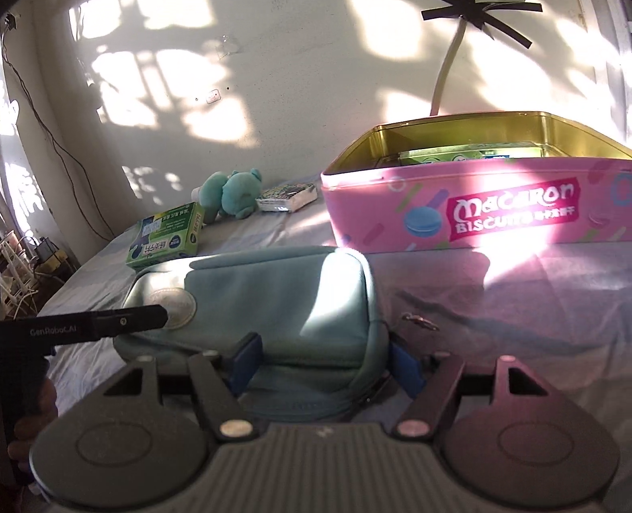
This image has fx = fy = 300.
### Which would the camera see as farther away: the pink macaron tin located at (479, 211) or the spot at (312, 217)? Tell me briefly.
The spot at (312, 217).

### What's the range from the camera to the spot at (234, 279)? Tell me briefly.
7.2 inches, roughly.

### What's the length of the vector from the spot at (358, 351) to the pink macaron tin located at (479, 211)? Tell me briefly.
Approximately 5.9 inches.

### Estimate how far from the lens the spot at (364, 93) is. Tell me briefly.
I'd estimate 18.5 inches.

